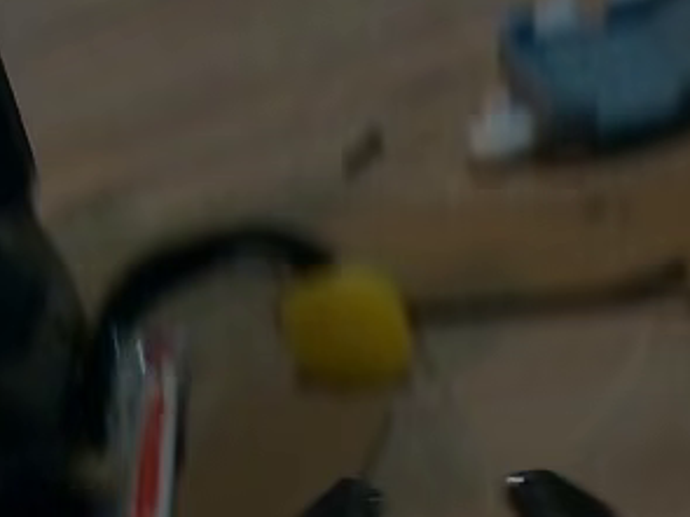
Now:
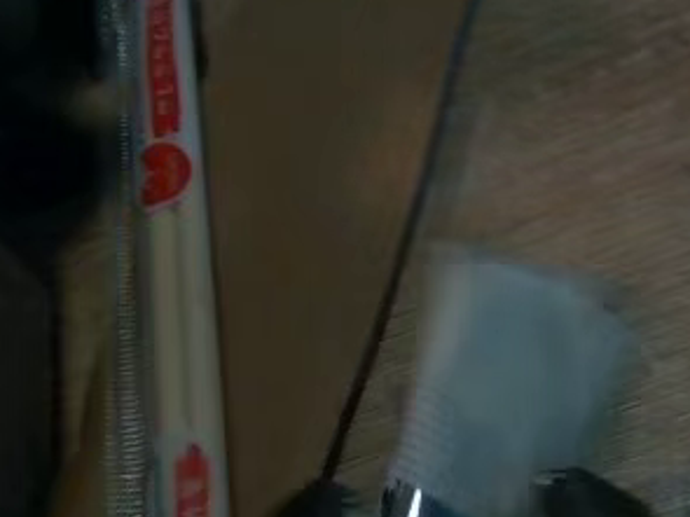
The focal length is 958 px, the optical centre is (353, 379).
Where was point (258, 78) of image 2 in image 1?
[218, 478]
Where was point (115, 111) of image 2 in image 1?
[110, 487]
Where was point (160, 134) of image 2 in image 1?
[140, 515]
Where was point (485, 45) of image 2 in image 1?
[384, 475]
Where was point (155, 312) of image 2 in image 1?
out of view
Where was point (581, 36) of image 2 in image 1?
[451, 479]
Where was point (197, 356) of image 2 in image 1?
out of view
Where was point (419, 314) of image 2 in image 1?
out of view
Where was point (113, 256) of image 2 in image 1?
out of view
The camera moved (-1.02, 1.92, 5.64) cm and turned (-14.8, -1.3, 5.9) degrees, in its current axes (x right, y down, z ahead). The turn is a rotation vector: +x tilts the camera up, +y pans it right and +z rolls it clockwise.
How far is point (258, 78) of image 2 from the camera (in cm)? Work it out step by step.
Same point in image 1: (218, 478)
Lens distortion: small
With the camera's turn undone = (218, 478) rotated by (14.8, 1.3, -5.9) degrees = (238, 242)
Shift in y = 242 - 78 = 164 px
Pixels from centre = 242 - 379 = -137 px
Depth = (focal length * move down - pixels from centre * move ahead) / shift = (958 * 1.92 - (-137) * 5.64) / 164 = (1839.36 - (-772.68)) / 164 = 2612.04 / 164 = 15.9 cm
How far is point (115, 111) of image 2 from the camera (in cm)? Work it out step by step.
Same point in image 1: (110, 487)
Lens distortion: small
With the camera's turn undone = (110, 487) rotated by (14.8, 1.3, -5.9) degrees = (132, 262)
Shift in y = 262 - 111 = 151 px
Pixels from centre = 262 - 379 = -117 px
Depth = (focal length * move down - pixels from centre * move ahead) / shift = (958 * 1.92 - (-117) * 5.64) / 151 = (1839.36 - (-659.88)) / 151 = 2499.24 / 151 = 16.6 cm
